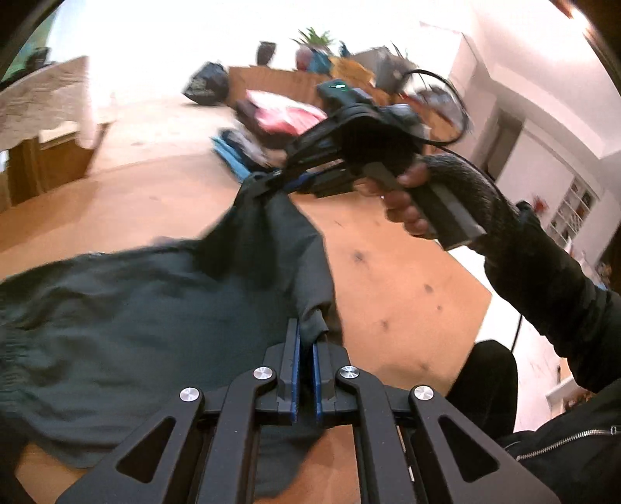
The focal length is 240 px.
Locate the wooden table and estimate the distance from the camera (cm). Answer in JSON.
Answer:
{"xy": [408, 294], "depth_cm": 38.8}

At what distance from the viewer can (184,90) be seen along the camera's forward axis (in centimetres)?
94.8

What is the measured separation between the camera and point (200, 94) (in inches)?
37.37

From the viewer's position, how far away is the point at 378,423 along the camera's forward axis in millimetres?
51

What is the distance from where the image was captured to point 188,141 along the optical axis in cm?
61.2

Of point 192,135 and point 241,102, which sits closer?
point 241,102

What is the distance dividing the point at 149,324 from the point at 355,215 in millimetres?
469

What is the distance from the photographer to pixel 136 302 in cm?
17.7

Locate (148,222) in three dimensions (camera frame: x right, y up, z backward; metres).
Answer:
(-0.266, 0.069, -0.333)

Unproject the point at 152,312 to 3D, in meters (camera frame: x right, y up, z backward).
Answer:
(-0.138, -0.044, -0.177)

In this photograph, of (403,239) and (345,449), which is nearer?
(345,449)

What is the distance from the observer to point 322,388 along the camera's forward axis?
7.1 cm

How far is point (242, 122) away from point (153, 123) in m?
0.61

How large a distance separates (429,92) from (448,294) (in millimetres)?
528

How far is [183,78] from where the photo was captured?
3.633 ft

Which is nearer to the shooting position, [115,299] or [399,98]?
[115,299]

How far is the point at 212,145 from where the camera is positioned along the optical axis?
0.62 m

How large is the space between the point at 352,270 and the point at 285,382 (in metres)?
0.33
